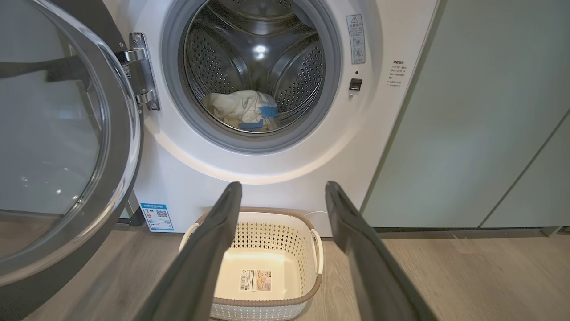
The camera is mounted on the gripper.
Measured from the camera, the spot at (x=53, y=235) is 24 cm away.
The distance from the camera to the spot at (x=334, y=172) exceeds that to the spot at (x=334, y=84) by 10 cm.
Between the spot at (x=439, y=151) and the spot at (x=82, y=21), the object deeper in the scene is the spot at (x=439, y=151).
